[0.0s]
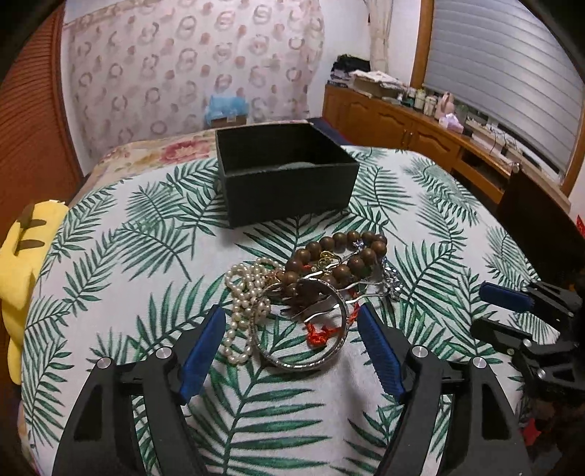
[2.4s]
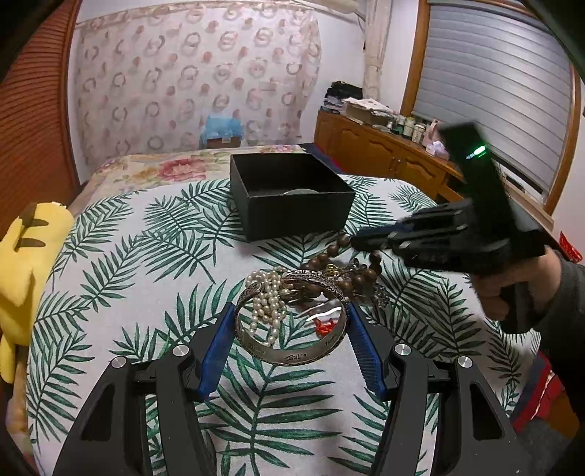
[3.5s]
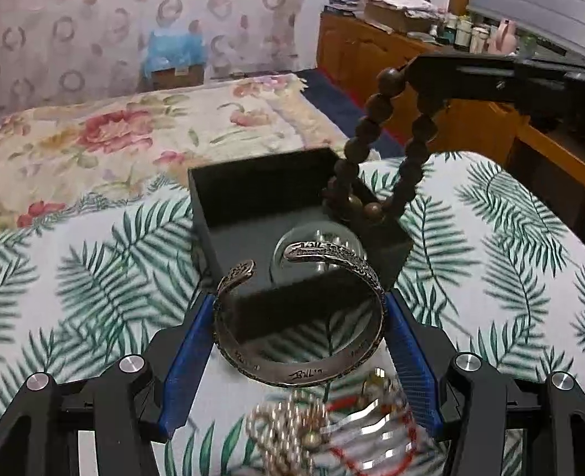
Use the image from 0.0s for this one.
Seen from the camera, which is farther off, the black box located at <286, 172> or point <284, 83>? Point <284, 83>
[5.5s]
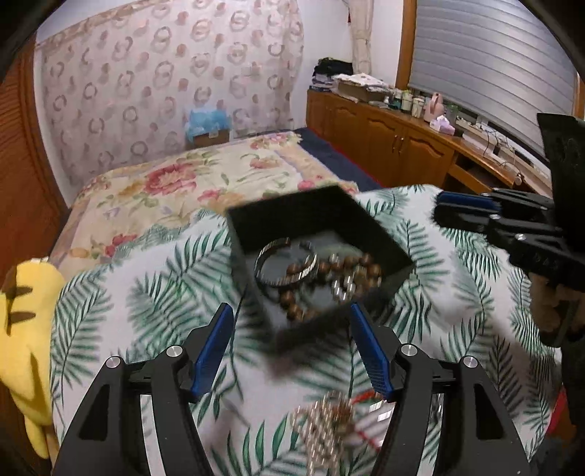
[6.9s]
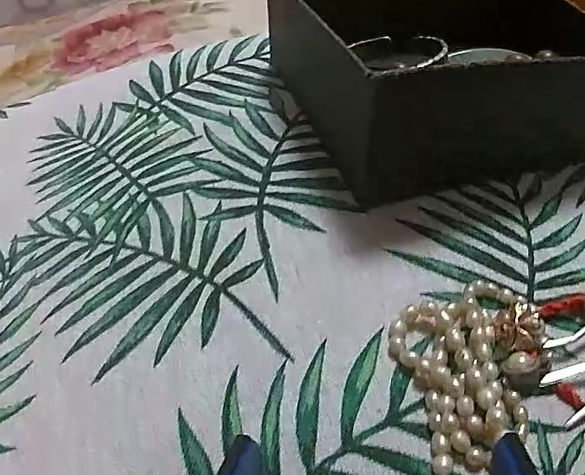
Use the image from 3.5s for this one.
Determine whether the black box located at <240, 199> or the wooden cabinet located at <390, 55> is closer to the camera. The black box
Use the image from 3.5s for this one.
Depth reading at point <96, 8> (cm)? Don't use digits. One hundred thirty-one centimetres
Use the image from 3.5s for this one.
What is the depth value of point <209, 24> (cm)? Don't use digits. One hundred sixty-eight centimetres
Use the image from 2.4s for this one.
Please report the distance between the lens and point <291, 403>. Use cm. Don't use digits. Thirteen centimetres
